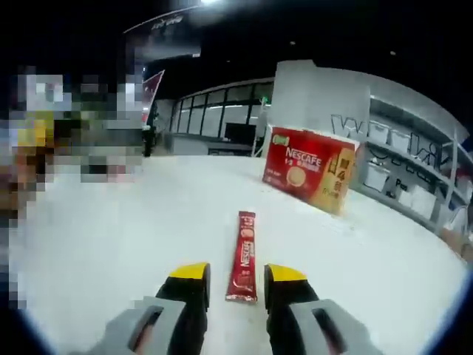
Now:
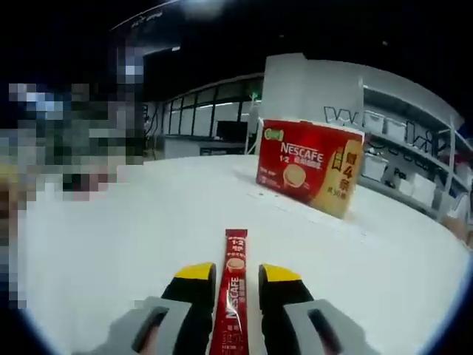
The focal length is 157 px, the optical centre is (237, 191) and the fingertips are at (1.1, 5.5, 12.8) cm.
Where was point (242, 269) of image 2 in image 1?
[252, 237]
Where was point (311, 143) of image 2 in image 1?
[311, 149]
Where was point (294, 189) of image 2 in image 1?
[295, 188]
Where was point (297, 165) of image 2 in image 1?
[299, 167]
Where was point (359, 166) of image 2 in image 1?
[353, 172]
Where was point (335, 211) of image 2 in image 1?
[330, 208]
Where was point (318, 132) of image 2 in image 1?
[318, 140]
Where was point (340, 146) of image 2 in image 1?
[335, 153]
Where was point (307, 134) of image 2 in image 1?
[309, 142]
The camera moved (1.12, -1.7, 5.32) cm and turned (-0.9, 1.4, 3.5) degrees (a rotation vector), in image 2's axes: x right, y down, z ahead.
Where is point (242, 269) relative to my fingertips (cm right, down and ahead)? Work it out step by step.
Same point in image 1: (252, 237)
Lens distortion: too large to triangulate
Depth ≈ 13.0 cm
Right of the camera ≈ 0.4 cm
Down from the camera ≈ 7.0 cm
From the fingertips = (right, down, depth) − fingertips = (0.4, 7.0, 13.0) − (1.1, 5.5, 12.8) = (-0.7, 1.5, 0.2) cm
Would closing now pinch that exact spot? maybe
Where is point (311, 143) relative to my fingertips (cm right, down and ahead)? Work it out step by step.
Same point in image 1: (311, 149)
Lens distortion: too large to triangulate
Depth ≈ 28.0 cm
Right of the camera ≈ 14.9 cm
Down from the camera ≈ -9.8 cm
From the fingertips = (right, down, depth) − fingertips = (14.9, -9.8, 28.0) − (1.1, 5.5, 12.8) = (13.8, -15.3, 15.2) cm
Would closing now pinch that exact spot? no
